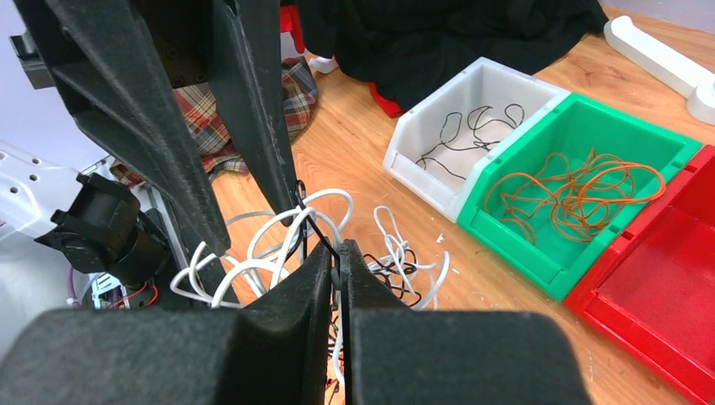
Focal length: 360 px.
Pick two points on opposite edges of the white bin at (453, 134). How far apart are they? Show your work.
Actual span ≈ 18.4 cm
Opposite edges: (410, 188), (515, 71)
Span in pixels = √((515 − 410)² + (188 − 71)²) = 157 px
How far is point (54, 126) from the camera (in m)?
0.595
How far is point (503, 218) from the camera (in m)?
0.382
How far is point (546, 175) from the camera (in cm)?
41.4
